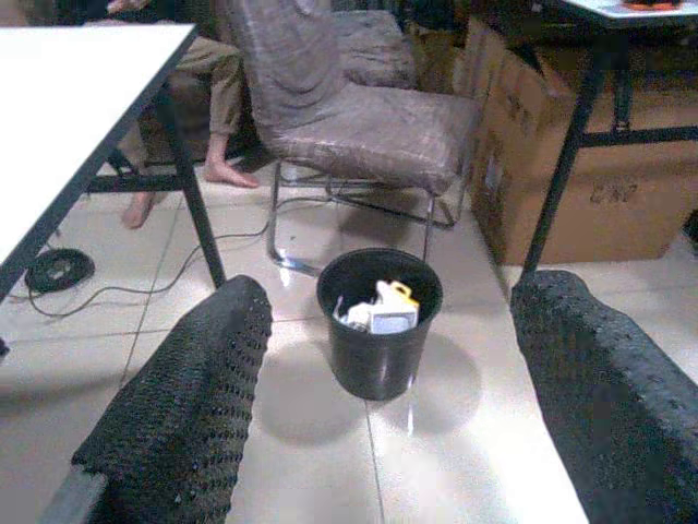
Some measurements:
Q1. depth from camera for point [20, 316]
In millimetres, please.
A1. 1158 millimetres.

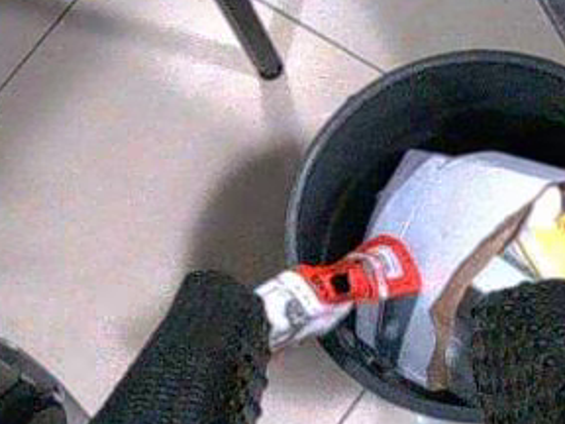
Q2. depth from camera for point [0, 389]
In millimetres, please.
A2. 410 millimetres.

